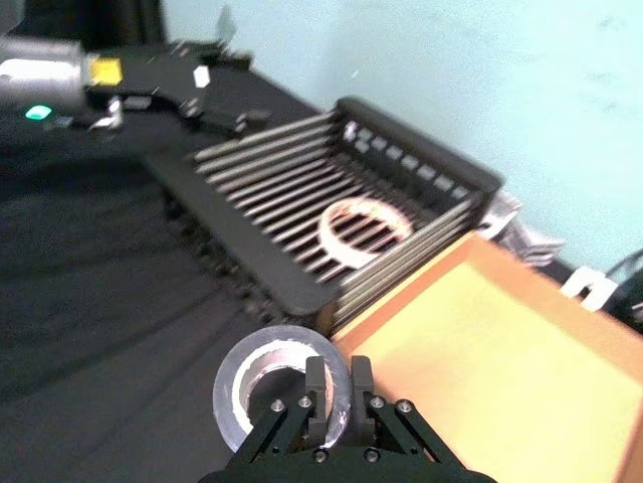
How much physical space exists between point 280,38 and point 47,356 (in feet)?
1.94

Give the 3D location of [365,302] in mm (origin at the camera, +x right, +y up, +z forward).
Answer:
(32, -43, 312)

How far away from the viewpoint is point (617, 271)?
41.8 cm

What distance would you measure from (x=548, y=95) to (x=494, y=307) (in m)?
0.23

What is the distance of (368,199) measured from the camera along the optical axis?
0.46 m

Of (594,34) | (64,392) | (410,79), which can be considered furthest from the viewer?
(410,79)

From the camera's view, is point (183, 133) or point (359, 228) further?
point (183, 133)

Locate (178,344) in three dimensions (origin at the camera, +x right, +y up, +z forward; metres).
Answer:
(-0.113, -0.076, 0.307)

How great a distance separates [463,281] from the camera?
15.75 inches

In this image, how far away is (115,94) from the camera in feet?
1.07

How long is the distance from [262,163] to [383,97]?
23.4cm

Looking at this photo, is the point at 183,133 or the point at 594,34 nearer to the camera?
the point at 594,34

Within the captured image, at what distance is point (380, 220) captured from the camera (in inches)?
17.22

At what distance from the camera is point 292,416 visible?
0.15 m

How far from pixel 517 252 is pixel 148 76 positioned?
40.6 cm

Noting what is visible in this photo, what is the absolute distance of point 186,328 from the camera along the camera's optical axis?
1.045ft

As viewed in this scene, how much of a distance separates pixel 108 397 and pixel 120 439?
0.105 ft

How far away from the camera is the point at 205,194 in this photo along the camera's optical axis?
0.31m

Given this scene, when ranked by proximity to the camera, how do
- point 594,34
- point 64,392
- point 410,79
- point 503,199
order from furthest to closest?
point 410,79 > point 503,199 > point 594,34 > point 64,392

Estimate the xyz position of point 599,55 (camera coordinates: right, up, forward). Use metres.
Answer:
(0.254, 0.177, 0.362)

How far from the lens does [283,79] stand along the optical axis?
0.70 m

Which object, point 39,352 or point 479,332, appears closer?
point 39,352

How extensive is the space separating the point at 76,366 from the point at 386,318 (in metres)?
0.24
